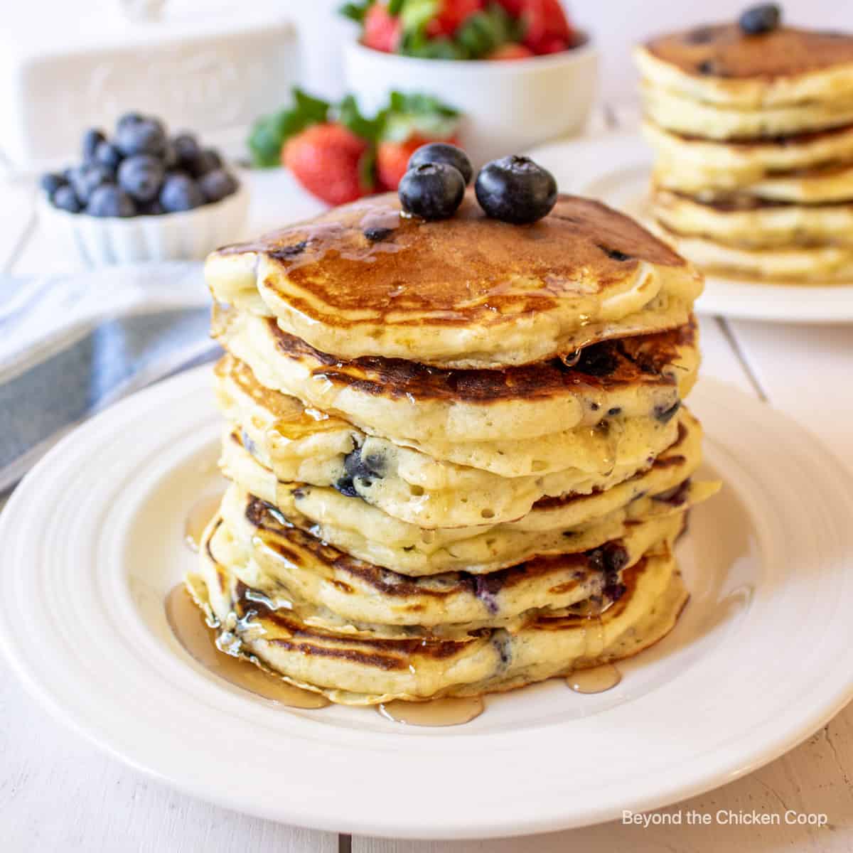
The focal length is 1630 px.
Physically, the white ceramic container @ x=487, y=93 is about 0.09 meters in length.
Physically, the pancake @ x=457, y=283 is about 0.11 meters in length.
The white bowl of blueberries @ x=144, y=196 measures 0.07 meters across.
The pancake @ x=457, y=283 and the white ceramic container @ x=487, y=93 differ in depth, and the closer of them is the pancake.
Measured from the camera, the white bowl of blueberries @ x=144, y=196 is 0.56 meters away.
